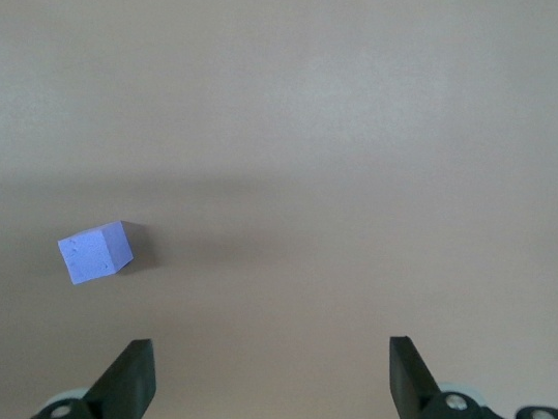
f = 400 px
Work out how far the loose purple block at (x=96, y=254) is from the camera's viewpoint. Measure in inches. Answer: 20.8
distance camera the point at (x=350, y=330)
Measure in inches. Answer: 24.2
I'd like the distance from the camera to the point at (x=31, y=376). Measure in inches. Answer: 24.7
